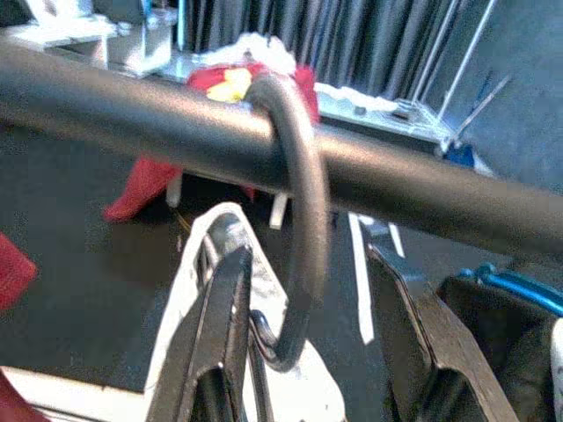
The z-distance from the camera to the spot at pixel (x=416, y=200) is 10 cm.
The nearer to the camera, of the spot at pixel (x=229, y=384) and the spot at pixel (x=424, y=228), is the spot at pixel (x=229, y=384).
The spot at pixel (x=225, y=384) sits 7 cm from the camera.
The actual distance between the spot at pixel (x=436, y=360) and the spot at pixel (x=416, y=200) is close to 5 cm.
